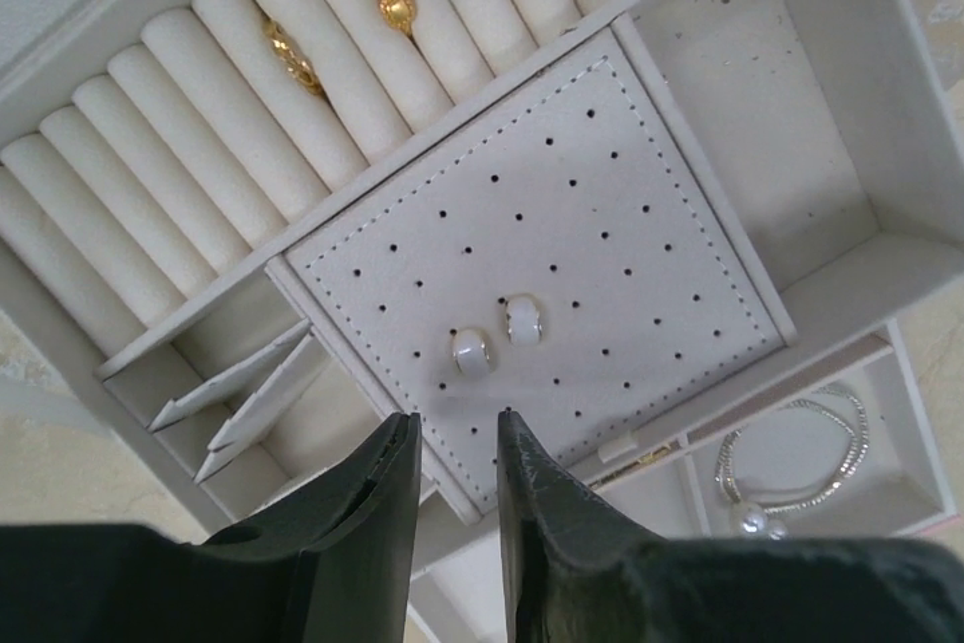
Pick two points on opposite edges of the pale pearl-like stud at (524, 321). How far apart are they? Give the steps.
Actual size ~ 1.4 cm
Opposite edges: (524, 295), (524, 344)
Size in the image = 344 - 295 = 49 px
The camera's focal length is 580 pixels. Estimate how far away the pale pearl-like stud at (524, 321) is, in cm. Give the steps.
Distance = focal length * actual size / size in the image = 580 * 1.4 / 49 = 16.6 cm
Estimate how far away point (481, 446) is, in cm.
16.9
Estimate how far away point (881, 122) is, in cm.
15.1
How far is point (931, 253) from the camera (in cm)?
15.5
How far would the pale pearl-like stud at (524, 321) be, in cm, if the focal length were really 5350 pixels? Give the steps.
Distance = focal length * actual size / size in the image = 5350 * 1.4 / 49 = 152.9 cm
